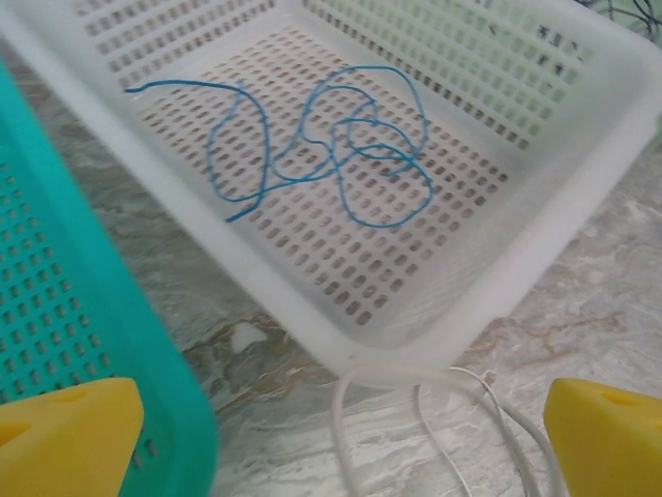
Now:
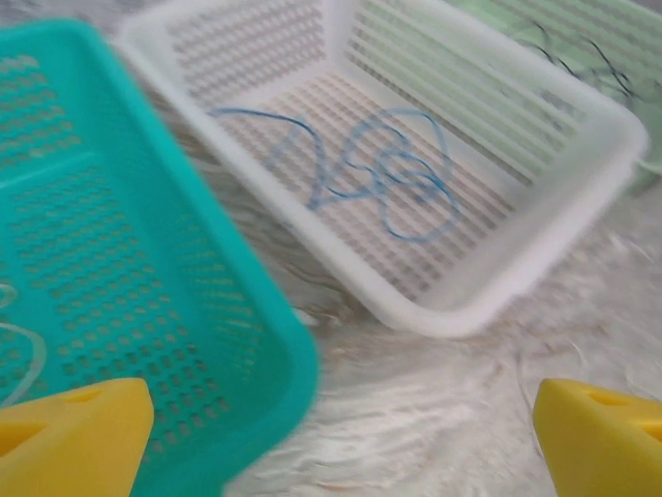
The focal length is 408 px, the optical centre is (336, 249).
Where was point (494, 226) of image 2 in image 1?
[483, 200]
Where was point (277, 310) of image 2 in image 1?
[159, 364]
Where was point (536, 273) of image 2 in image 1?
[522, 282]
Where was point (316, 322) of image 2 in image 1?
[265, 337]
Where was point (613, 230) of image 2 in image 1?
[631, 195]
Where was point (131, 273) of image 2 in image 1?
[43, 293]
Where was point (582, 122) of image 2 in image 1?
[589, 62]
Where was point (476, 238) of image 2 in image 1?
[460, 218]
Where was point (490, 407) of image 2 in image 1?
[478, 430]
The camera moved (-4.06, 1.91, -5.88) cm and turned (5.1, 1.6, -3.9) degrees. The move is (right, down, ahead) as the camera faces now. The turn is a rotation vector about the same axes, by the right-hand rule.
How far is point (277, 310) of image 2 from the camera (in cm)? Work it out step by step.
Same point in image 1: (159, 364)
Lens distortion: small
With the camera's turn undone = (159, 364) rotated by (-5.1, -1.6, 3.9) degrees = (131, 393)
Disparity in x = 131 − 277 = -146 px
Pixels from centre = 131 − 336 = -205 px
Depth = (focal length × move right − pixels from centre × move ahead) ÷ disparity = (408 × (-4.06) − (-205) × (-5.88)) ÷ (-146) = (-1656.48 − 1205.4) ÷ (-146) = -2861.88 ÷ (-146) = 19.6 cm
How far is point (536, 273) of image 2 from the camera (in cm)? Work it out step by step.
Same point in image 1: (522, 282)
Lens distortion: small
With the camera's turn undone = (522, 282) rotated by (-5.1, -1.6, 3.9) degrees = (507, 331)
Disparity in y = 331 − 273 = 58 px
Pixels from centre = 331 − 249 = 82 px
Depth = (focal length × move down − pixels from centre × move ahead) ÷ disparity = (408 × 1.91 − 82 × (-5.88)) ÷ 58 = (779.28 − (-482.16)) ÷ 58 = 1261.44 ÷ 58 = 21.7 cm
